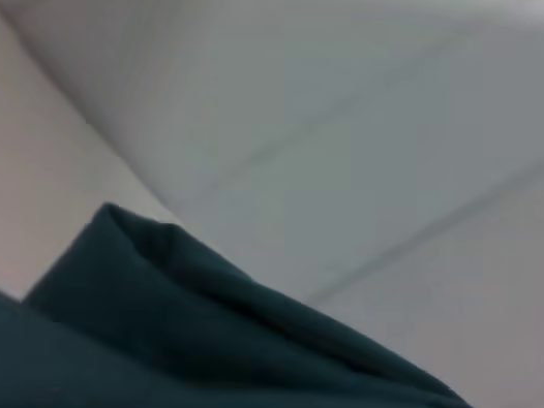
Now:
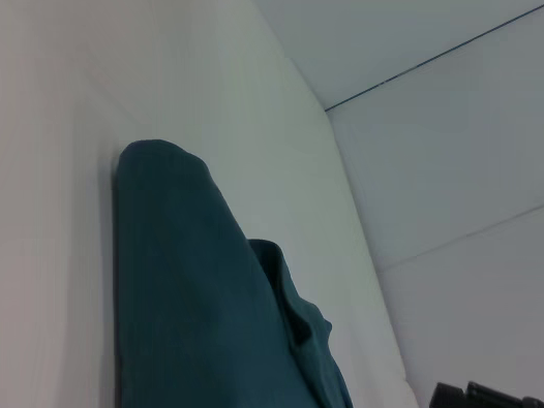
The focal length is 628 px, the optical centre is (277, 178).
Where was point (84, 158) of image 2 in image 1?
out of view
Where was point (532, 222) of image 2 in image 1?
out of view
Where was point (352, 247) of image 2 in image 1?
out of view
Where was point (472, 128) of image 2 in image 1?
[434, 344]
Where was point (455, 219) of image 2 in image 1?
out of view
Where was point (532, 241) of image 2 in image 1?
out of view
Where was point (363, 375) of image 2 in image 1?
out of view
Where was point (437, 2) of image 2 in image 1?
[379, 219]
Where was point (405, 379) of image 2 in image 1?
out of view
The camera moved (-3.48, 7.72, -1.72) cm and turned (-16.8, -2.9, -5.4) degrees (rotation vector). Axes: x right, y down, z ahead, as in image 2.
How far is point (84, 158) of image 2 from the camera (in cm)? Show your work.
Match in image 1: out of view, so can't triangulate
Depth by eye ~ 36.6 cm
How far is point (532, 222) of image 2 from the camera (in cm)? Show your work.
Match in image 1: out of view, so can't triangulate
Depth by eye ~ 98.4 cm
